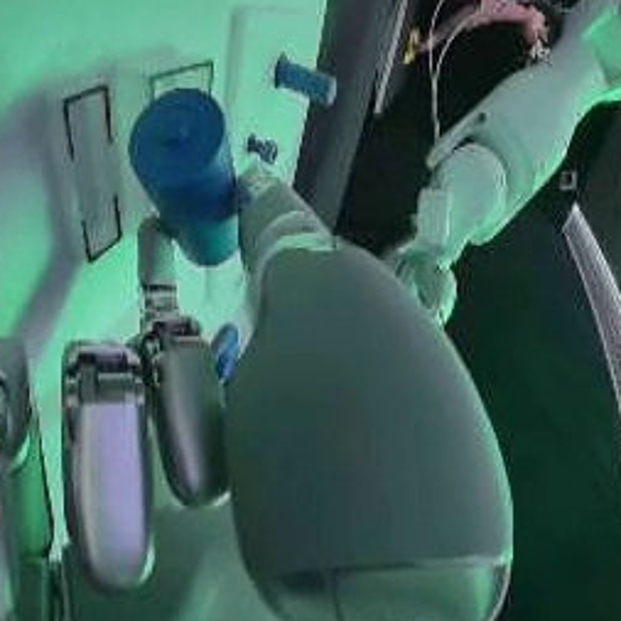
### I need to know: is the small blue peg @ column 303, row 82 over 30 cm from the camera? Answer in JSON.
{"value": false}

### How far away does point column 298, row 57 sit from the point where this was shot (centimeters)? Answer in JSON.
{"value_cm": 24.7}

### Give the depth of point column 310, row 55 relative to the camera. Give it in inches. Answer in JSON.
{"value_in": 10.7}

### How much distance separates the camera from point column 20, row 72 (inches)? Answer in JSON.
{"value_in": 2.5}

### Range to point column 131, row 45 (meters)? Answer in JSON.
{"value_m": 0.100}

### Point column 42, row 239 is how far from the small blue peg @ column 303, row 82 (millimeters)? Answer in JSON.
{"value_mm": 181}

